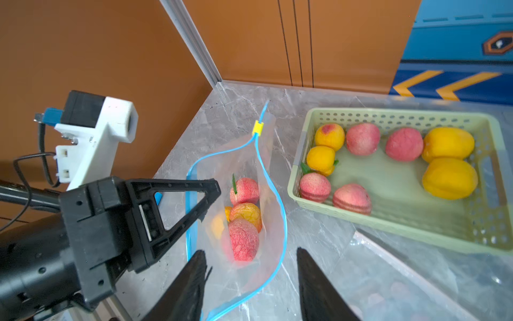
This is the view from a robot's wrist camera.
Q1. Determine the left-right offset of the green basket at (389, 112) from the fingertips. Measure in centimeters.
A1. right 27.0

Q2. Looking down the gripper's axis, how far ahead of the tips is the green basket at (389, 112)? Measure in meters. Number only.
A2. 0.294

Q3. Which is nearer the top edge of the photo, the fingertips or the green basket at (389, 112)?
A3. the green basket at (389, 112)

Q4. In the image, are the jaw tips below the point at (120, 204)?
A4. yes

